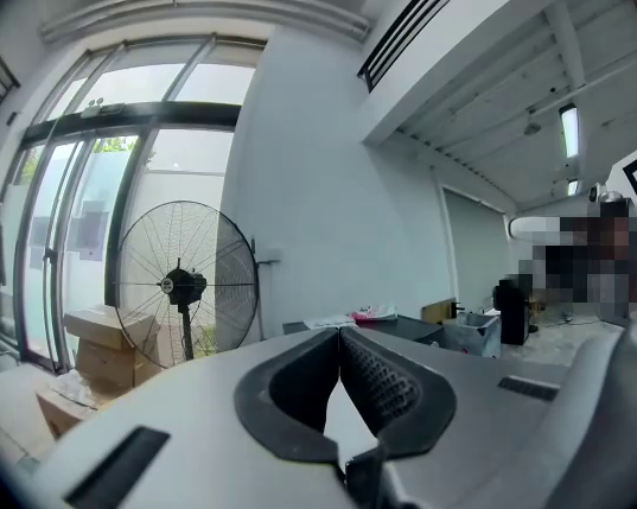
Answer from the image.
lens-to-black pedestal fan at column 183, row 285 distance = 78 cm
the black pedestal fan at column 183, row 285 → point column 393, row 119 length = 208 cm
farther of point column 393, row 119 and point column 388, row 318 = point column 393, row 119
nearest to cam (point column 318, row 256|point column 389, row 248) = point column 318, row 256
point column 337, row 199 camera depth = 147 cm
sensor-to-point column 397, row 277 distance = 160 cm
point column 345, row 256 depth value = 143 cm
